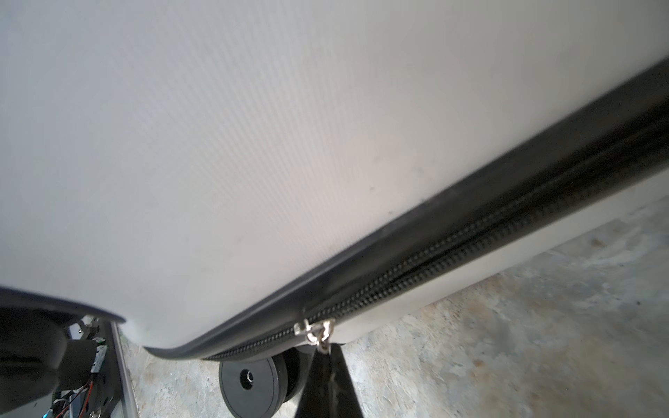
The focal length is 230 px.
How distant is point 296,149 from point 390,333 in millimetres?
169

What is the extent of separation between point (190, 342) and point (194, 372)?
0.797ft

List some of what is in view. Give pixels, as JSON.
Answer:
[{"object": "slider", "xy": [314, 330]}]

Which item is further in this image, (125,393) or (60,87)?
(125,393)

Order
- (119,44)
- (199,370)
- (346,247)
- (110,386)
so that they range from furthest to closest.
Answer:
(110,386) > (199,370) > (346,247) > (119,44)

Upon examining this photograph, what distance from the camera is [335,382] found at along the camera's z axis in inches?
2.73

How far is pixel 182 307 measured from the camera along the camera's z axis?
2.70 inches

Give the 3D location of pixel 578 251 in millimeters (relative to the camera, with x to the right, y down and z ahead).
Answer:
(152, 14, 139)

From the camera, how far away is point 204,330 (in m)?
0.079

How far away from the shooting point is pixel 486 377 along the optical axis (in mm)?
139

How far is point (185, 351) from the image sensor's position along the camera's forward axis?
0.274ft

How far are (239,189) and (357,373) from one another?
177 millimetres

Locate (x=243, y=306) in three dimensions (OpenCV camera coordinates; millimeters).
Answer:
(-24, 23, 72)

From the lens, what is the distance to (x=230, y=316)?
0.246 ft

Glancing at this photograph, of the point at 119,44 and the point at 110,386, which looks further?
the point at 110,386

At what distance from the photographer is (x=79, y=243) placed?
4.9 cm

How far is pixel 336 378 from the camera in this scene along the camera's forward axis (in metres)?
0.071

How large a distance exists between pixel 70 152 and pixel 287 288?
0.052 meters
